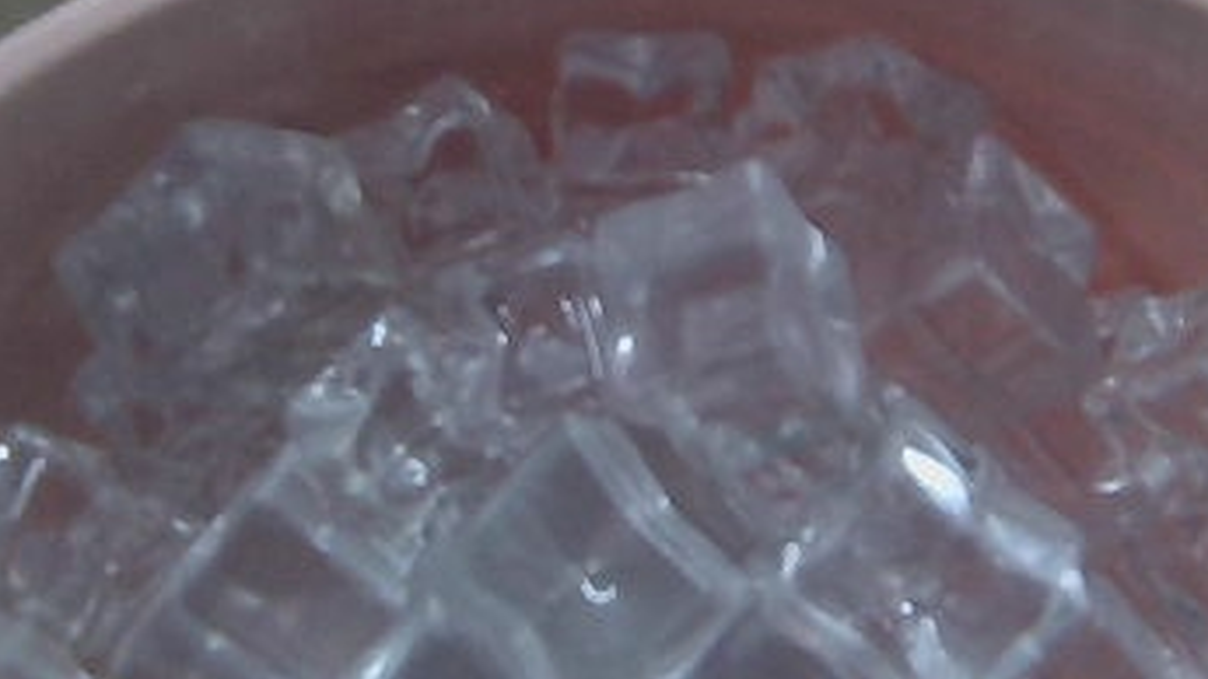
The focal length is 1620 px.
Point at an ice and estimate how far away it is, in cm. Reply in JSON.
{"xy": [642, 103], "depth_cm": 16.8}
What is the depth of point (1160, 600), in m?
0.167
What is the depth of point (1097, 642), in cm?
16.7
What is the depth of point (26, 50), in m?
0.122
